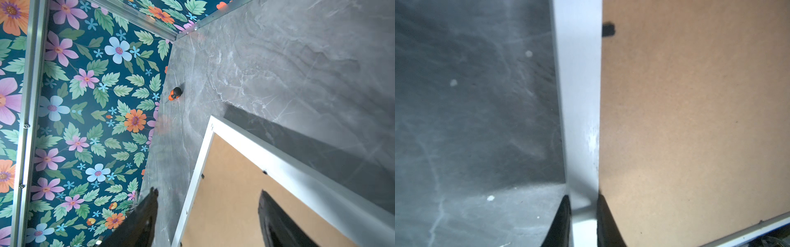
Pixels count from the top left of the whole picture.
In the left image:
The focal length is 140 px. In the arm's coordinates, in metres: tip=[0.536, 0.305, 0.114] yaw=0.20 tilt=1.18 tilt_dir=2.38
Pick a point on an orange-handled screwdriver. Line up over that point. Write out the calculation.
Orange-handled screwdriver: at (175, 94)
Spot straight below the gripper: (275, 192)
Error right in the picture ≈ -0.230 m
Error up in the picture ≈ 0.221 m
Picture right, in the arm's axes = (cos(yaw), sin(yaw)) = (cos(0.20), sin(0.20)) = (0.980, 0.199)
Picture up, in the arm's axes = (-sin(yaw), cos(yaw)) = (-0.199, 0.980)
Move = error right × picture right + error up × picture up = -0.230 × (0.980, 0.199) + 0.221 × (-0.199, 0.980) = (-0.269, 0.171) m
Goal = tip + move = (0.536, 0.305) + (-0.269, 0.171) = (0.267, 0.476) m
Length of the move = √((-0.269)² + 0.171²) = 0.319 m
Lined up before moving (within 0.02 m)? 0.319 ≥ 0.02, so no
